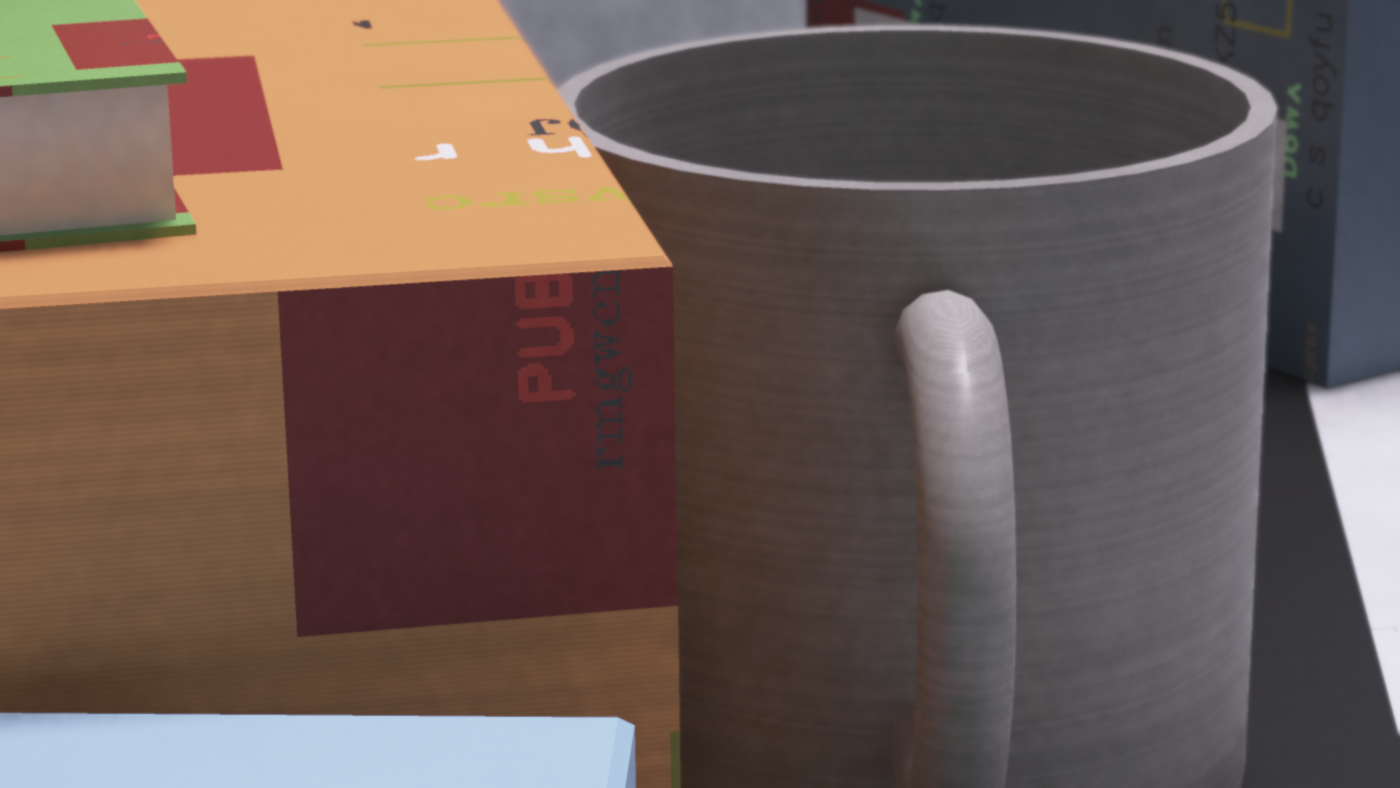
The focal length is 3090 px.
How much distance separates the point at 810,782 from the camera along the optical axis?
351 mm

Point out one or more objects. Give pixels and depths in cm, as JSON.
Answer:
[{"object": "mug", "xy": [933, 290], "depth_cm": 33.0}]

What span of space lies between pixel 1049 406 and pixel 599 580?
77 mm

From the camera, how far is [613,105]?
1.265 ft

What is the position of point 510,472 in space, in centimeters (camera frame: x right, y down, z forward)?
(-1.7, 0.7, 27.3)

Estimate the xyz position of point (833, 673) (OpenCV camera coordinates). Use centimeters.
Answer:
(1.5, 3.1, 34.6)

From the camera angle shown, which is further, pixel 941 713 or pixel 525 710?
pixel 941 713

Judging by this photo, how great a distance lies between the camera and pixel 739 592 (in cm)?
34.7

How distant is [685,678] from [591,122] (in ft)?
0.234

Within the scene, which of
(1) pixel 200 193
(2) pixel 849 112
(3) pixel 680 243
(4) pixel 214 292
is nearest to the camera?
(4) pixel 214 292

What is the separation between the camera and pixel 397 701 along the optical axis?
278 mm

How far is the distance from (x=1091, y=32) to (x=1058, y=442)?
9.30 inches

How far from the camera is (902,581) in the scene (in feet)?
1.119

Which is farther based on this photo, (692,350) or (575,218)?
(692,350)

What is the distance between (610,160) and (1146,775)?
0.310 ft

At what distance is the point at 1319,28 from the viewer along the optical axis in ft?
1.683

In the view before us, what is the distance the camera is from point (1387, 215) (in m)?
0.525

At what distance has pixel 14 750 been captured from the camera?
10.15 inches
